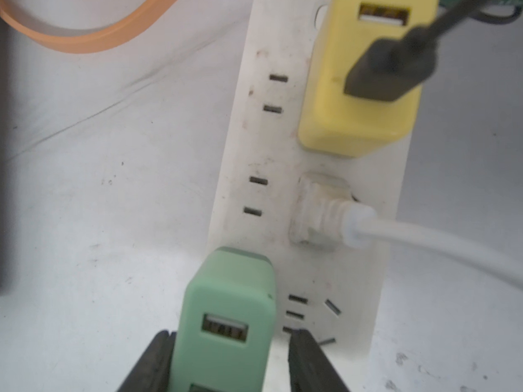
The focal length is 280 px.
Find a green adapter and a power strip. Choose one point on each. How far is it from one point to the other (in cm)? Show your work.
Green adapter: at (209, 360), depth ≈ 7.0 cm
Power strip: at (329, 283), depth ≈ 10.5 cm
Difference across the image ≈ 4.2 cm
Depth difference = 10.5 - 7.0 = 3.5 cm
Distance = sqrt(difference across the image^2 + depth difference^2) = sqrt(4.2^2 + 3.5^2) = 5.5 cm
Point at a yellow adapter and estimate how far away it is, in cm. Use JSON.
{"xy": [382, 3], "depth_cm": 7.1}
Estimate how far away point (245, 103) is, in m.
0.113
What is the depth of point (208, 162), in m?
0.155
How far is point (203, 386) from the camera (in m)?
0.069
